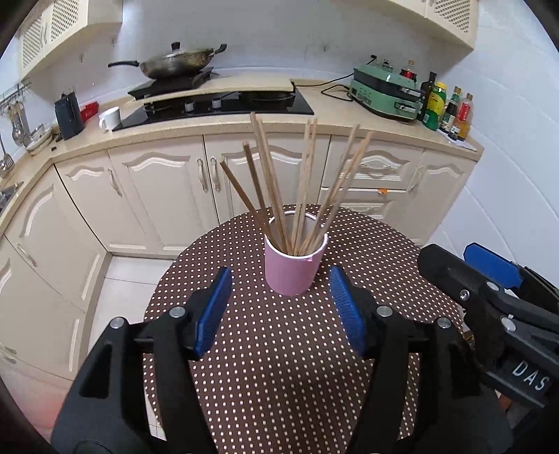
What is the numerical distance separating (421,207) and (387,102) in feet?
1.766

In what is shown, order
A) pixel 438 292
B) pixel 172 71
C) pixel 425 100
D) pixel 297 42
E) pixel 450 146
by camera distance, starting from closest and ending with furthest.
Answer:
pixel 438 292, pixel 172 71, pixel 450 146, pixel 425 100, pixel 297 42

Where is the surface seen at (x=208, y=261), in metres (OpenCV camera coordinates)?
(-0.123, 0.079, 0.348)

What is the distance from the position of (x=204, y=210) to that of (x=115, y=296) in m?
0.787

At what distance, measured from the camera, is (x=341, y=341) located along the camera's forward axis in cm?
26.3

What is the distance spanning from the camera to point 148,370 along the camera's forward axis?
0.664 ft

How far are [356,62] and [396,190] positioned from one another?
2.329 ft

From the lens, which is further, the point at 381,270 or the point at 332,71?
the point at 332,71

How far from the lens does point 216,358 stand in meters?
0.238

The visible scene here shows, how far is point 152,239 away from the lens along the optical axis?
3.063 feet

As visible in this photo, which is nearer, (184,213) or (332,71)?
(184,213)

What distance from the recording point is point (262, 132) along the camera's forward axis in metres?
0.246

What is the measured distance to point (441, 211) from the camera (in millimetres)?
935

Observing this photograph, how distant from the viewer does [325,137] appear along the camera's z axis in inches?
24.80

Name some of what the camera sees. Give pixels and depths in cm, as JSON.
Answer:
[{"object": "pink cup", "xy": [293, 269], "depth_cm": 25.7}]

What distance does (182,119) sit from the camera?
1.949ft

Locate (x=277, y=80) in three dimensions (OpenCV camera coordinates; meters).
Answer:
(-0.012, -0.514, 0.705)

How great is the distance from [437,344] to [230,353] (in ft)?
0.882
